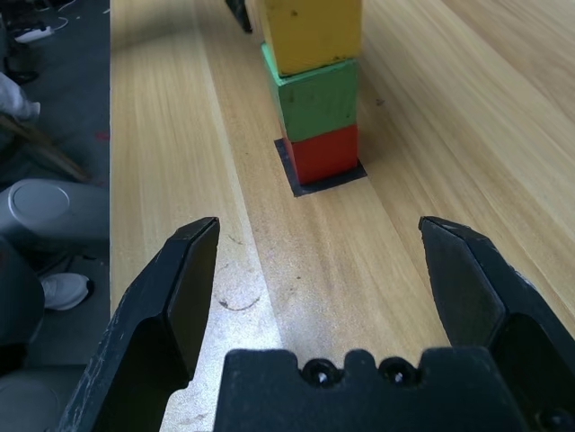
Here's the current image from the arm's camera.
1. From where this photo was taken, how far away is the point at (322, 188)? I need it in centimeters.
22.1 centimeters
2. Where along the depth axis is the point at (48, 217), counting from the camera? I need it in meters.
0.420 meters
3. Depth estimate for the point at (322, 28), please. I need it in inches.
6.1 inches
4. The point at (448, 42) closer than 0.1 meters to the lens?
no
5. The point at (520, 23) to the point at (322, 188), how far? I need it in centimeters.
22.3 centimeters
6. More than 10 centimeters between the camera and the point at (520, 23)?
yes
